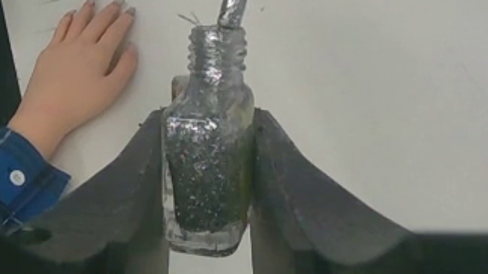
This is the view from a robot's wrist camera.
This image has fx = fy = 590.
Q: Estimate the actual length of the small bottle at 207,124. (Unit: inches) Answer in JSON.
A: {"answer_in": 1.8}
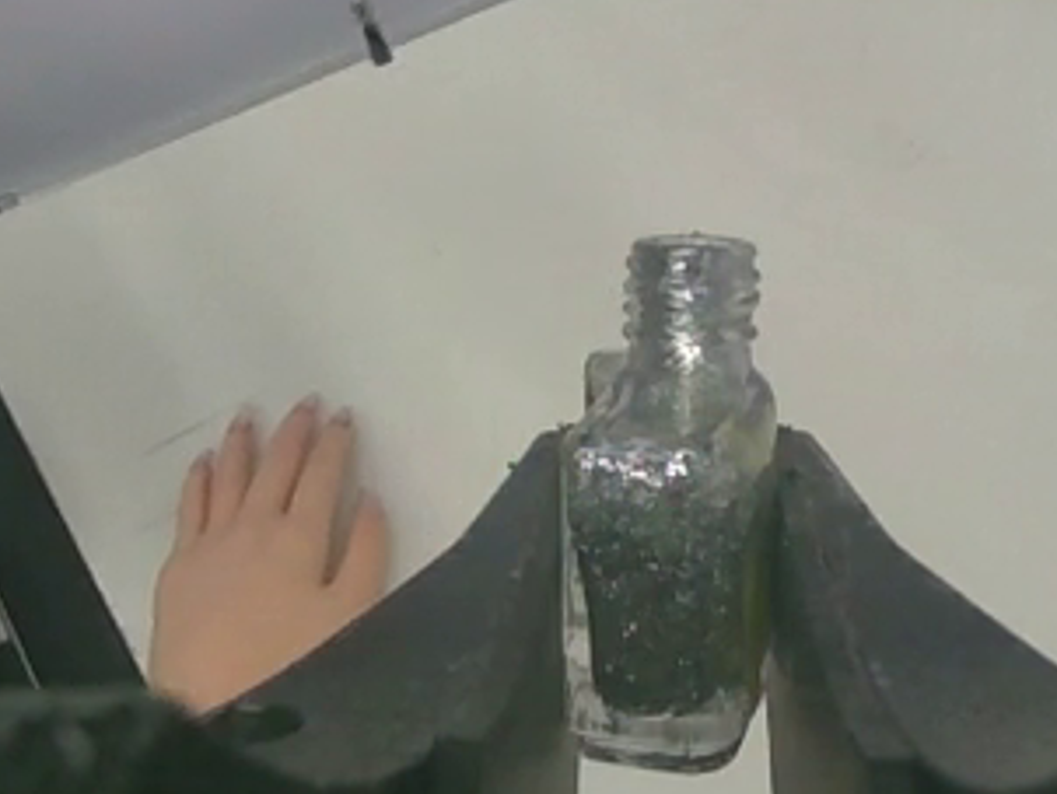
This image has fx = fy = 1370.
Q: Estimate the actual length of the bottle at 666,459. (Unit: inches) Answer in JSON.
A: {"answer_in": 1.9}
